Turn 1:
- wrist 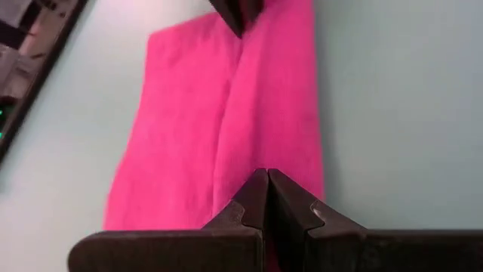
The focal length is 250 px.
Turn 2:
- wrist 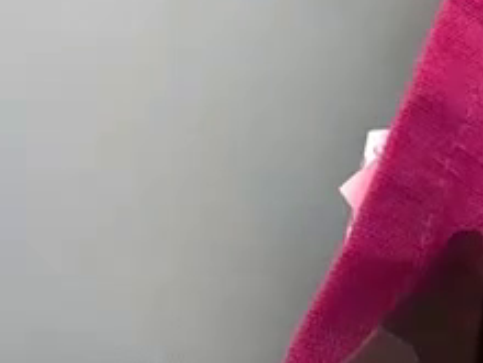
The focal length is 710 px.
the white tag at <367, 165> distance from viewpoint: 4.5 inches.
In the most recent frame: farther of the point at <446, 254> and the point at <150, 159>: The point at <150, 159>.
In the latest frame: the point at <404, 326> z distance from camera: 2.9 inches.
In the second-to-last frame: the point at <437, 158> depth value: 4.4 inches.
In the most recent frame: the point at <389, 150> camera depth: 4.4 inches.
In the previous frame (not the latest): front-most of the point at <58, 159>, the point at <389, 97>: The point at <389, 97>.
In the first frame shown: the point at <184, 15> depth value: 9.9 inches.
